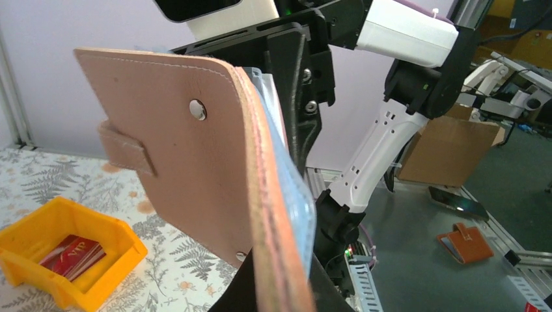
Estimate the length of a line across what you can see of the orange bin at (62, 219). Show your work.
Physical span ≈ 18.6 cm
Edges: (9, 226), (123, 279)
Apparent span = √((123 - 9)² + (279 - 226)²) = 126 px
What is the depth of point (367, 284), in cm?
54.3
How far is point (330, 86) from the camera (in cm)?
18.9
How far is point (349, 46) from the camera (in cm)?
27.4
